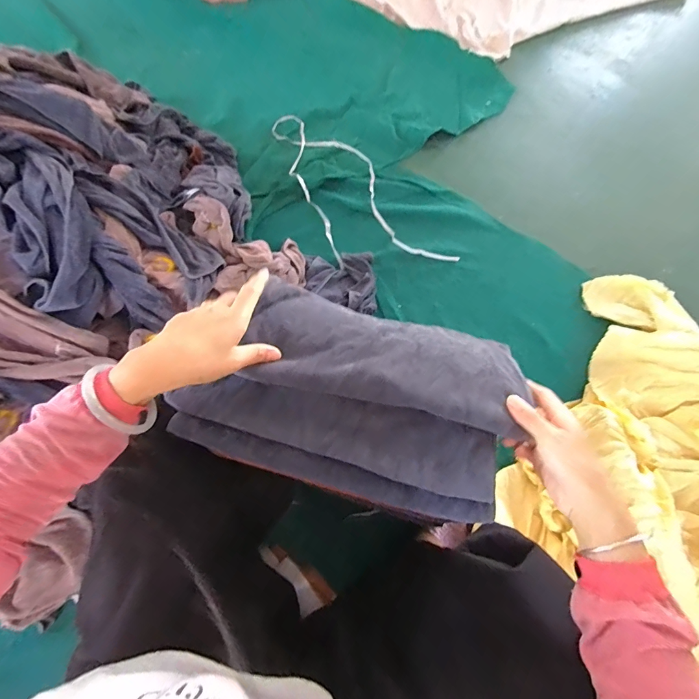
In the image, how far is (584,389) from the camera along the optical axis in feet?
2.829

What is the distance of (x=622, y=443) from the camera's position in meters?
0.694

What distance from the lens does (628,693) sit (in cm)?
25.9

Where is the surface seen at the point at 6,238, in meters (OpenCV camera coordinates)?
(-0.586, -0.190, 0.623)

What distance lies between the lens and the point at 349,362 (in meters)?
0.377

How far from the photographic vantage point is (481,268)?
1003 mm

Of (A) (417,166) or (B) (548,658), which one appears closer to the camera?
(B) (548,658)

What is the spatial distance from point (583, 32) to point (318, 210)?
4.981 ft

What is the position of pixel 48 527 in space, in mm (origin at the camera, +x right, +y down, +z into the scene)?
(-508, 301, 617)

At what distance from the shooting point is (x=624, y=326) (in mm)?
937

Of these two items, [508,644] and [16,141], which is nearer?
[508,644]

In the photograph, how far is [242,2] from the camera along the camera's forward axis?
1478mm

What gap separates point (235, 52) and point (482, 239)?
3.990 feet

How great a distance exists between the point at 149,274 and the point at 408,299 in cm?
60.6

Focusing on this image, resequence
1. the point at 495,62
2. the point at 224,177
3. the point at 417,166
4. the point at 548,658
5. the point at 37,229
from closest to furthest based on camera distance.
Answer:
the point at 548,658 < the point at 37,229 < the point at 224,177 < the point at 417,166 < the point at 495,62

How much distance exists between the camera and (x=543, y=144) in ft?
4.178

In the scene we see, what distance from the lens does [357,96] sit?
4.185ft

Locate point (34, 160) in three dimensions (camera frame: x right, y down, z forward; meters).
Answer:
(-0.551, -0.330, 0.638)

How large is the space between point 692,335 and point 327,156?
109.5cm

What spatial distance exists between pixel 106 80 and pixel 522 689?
140.8cm

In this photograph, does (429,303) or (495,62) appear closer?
(429,303)

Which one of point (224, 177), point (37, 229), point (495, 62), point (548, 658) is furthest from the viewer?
point (495, 62)

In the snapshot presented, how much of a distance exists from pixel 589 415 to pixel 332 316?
26.49 inches
